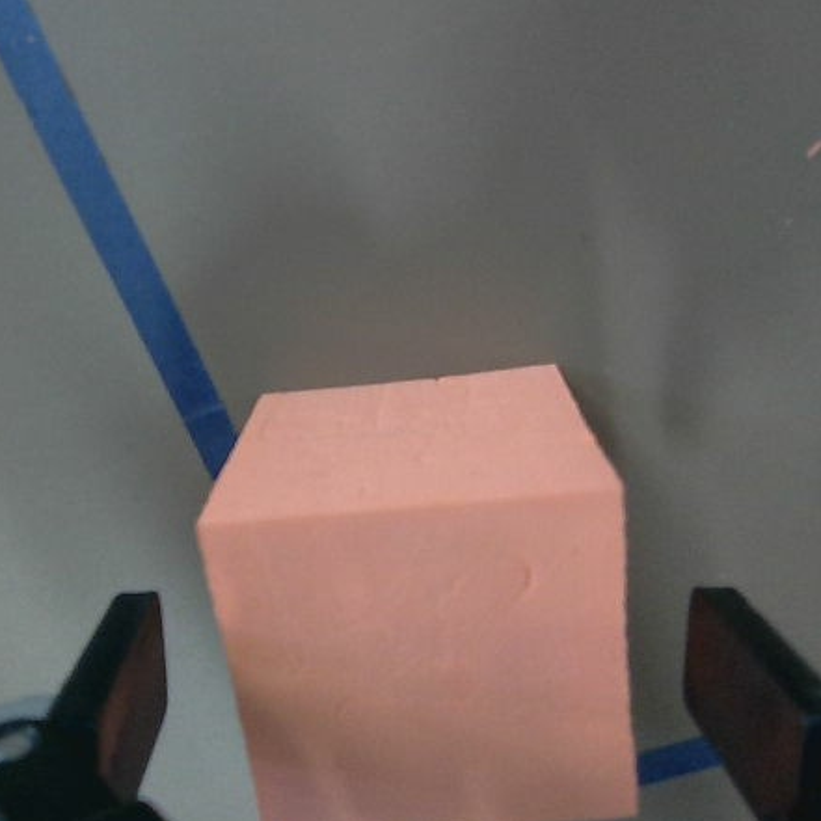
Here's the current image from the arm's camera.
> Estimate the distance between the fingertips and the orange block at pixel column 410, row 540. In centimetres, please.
Estimated at 3.7cm.
